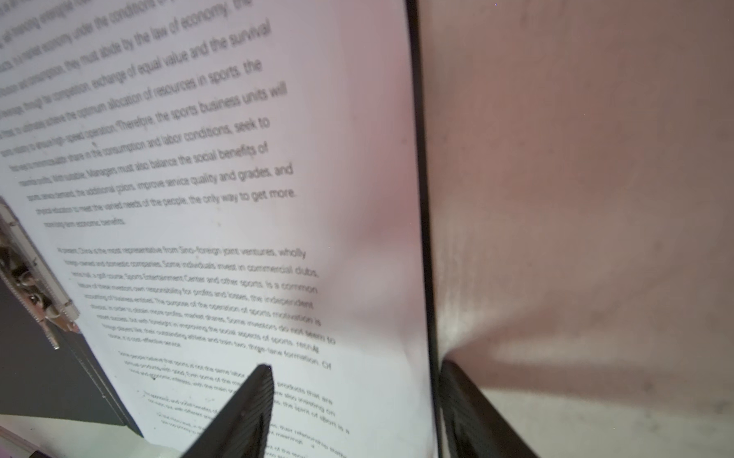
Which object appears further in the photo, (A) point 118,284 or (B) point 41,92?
(A) point 118,284

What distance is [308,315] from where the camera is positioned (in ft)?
0.329

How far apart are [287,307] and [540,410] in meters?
0.088

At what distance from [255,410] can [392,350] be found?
45 mm

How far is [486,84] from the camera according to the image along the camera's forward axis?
58 millimetres

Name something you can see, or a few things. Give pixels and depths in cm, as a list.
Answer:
- files (228, 190): 8.4 cm

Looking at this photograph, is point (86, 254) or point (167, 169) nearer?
point (167, 169)

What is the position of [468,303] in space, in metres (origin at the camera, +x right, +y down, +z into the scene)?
(0.029, 0.020, 0.081)

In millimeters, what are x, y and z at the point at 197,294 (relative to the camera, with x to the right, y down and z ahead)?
(-70, 25, 112)

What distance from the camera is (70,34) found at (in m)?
0.077

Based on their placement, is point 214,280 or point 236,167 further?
point 214,280

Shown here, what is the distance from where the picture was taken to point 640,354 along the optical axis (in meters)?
0.073

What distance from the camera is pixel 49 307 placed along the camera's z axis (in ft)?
0.488

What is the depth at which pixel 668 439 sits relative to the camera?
8.1cm

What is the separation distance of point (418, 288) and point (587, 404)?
58mm

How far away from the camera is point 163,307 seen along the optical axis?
123 millimetres

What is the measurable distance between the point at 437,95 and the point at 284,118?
0.038 metres

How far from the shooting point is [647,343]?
72 millimetres
